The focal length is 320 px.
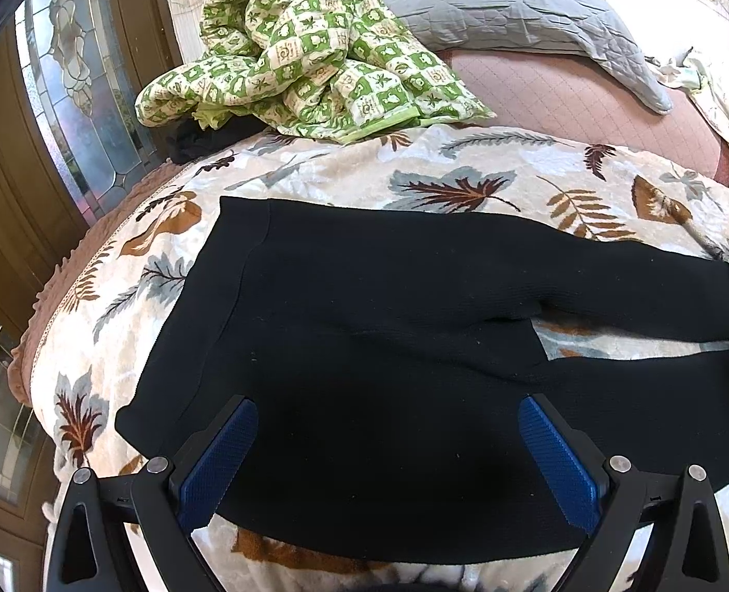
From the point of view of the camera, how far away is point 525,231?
0.819ft

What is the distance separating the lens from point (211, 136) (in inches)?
21.10

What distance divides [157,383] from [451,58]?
0.673m

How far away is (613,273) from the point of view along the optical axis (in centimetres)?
21.0

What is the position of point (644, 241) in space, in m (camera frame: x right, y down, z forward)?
(0.312, -0.066, 0.254)

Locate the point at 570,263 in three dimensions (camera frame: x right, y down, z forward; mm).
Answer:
(164, -27, 218)

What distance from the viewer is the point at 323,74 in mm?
434

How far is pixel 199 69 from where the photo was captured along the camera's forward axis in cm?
42.0

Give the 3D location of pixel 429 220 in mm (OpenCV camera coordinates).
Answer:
(56, -67, 273)

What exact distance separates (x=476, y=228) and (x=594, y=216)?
174 mm

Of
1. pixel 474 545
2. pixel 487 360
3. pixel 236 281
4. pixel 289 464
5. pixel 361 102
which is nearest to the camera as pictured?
pixel 474 545

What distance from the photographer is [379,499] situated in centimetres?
15.0

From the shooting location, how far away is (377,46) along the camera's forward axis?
0.420 metres

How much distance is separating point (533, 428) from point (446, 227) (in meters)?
0.200

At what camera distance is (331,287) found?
0.241 meters

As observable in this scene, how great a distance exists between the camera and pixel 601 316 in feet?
0.607

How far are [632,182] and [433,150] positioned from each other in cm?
30.8

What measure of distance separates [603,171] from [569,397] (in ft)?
1.269

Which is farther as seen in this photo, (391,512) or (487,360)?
(487,360)

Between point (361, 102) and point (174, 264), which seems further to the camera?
point (361, 102)

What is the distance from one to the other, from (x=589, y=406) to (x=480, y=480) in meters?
0.086

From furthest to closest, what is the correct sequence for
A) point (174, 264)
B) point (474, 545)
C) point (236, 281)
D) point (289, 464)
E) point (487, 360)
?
point (174, 264)
point (236, 281)
point (487, 360)
point (289, 464)
point (474, 545)

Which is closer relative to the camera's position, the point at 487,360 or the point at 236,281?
the point at 487,360
